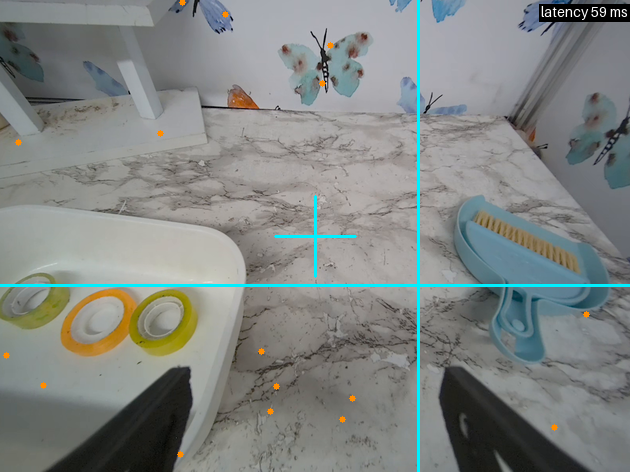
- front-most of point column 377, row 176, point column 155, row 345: point column 155, row 345
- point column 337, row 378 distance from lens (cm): 21.4
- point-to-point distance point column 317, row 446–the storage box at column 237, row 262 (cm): 13.5
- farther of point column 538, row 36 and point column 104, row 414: point column 538, row 36
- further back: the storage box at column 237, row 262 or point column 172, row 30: point column 172, row 30
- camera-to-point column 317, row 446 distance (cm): 18.7
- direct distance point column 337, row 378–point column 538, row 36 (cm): 56.2
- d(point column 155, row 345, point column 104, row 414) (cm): 5.3
